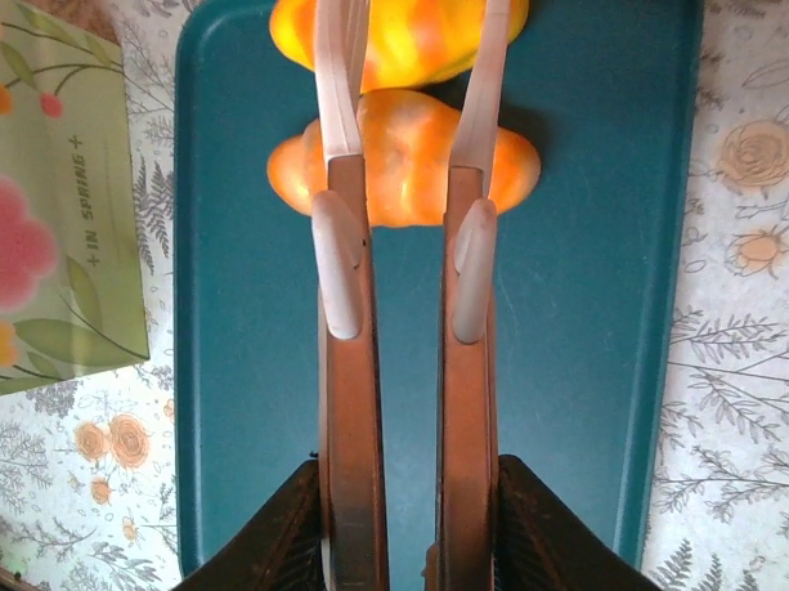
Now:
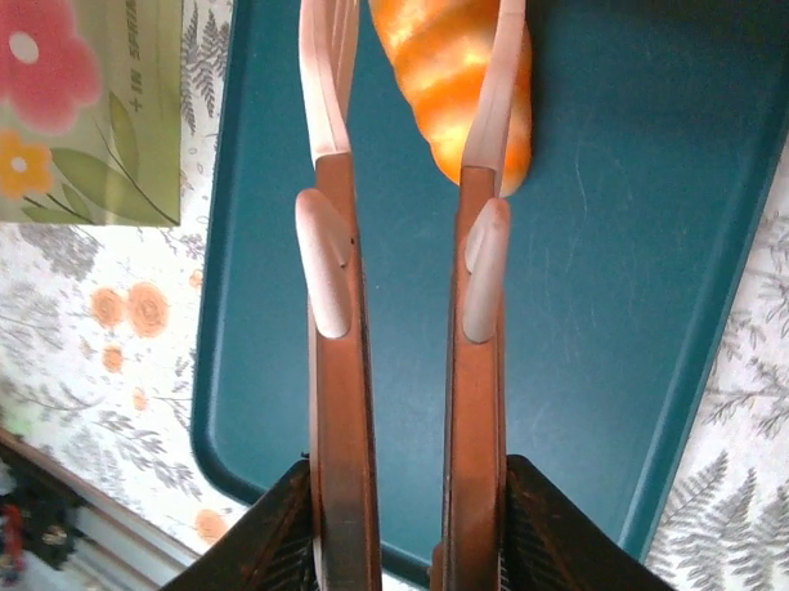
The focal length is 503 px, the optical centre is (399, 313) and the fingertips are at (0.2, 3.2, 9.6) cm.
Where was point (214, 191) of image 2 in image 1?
[176, 313]
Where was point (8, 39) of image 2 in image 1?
out of view
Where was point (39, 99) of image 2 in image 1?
out of view
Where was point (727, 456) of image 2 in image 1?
[690, 544]
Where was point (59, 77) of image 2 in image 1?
[16, 258]
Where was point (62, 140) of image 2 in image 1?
[24, 313]
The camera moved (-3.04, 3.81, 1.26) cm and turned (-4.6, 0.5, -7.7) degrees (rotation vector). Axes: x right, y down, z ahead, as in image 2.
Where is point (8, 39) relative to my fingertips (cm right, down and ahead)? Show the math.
Match in image 1: out of view, so can't triangulate
Depth ≈ 22.0 cm
Right of the camera ≈ -17.3 cm
Down from the camera ≈ -12.1 cm
From the fingertips = (right, down, depth) − fingertips = (-17.3, -12.1, 22.0) − (0.2, 3.2, 9.6) = (-17.5, -15.3, 12.4) cm
Would closing now pinch that exact spot? no
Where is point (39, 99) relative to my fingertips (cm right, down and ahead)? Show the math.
Match in image 1: out of view, so can't triangulate
Depth ≈ 23.4 cm
Right of the camera ≈ -17.0 cm
Down from the camera ≈ -10.1 cm
From the fingertips = (right, down, depth) − fingertips = (-17.0, -10.1, 23.4) − (0.2, 3.2, 9.6) = (-17.2, -13.3, 13.8) cm
Would closing now pinch that exact spot? no
